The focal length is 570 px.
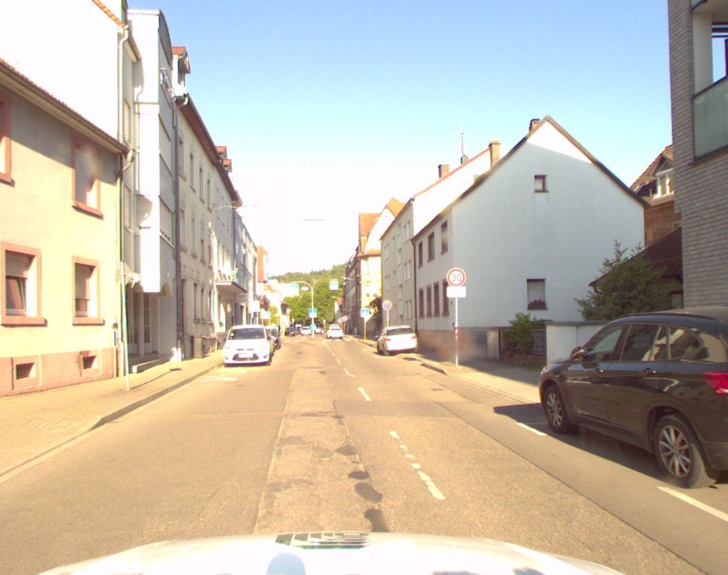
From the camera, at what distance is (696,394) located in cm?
523

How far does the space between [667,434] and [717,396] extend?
0.75 meters

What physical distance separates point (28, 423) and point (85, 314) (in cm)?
730

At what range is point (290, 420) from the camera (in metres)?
8.58

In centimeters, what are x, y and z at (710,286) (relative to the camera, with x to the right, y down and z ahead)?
(578, 1, 1025)

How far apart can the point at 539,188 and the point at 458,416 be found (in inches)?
870

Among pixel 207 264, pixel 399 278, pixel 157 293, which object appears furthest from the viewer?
pixel 399 278

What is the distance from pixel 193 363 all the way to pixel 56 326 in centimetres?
881

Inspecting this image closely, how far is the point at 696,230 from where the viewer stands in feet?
34.8

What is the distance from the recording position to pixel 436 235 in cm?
3134

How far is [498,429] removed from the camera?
8167mm

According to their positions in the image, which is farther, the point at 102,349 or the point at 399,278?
the point at 399,278

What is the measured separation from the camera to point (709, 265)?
10.3m

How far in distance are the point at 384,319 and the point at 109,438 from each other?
47.9 meters

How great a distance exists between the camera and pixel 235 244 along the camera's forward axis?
46.6 meters

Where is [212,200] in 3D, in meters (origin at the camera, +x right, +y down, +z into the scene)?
(-9.21, -5.12, 33.80)

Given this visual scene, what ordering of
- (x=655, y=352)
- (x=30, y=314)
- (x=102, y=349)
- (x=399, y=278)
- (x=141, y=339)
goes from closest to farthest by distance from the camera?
(x=655, y=352) < (x=30, y=314) < (x=102, y=349) < (x=141, y=339) < (x=399, y=278)

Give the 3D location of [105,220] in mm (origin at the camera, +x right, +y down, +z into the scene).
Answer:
(-7427, -1856, 15734)

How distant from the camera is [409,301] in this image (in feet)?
135

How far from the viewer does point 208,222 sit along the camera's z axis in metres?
32.4

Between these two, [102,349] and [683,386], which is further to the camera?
[102,349]

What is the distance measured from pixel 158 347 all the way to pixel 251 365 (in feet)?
13.4

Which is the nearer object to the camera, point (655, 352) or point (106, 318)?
point (655, 352)
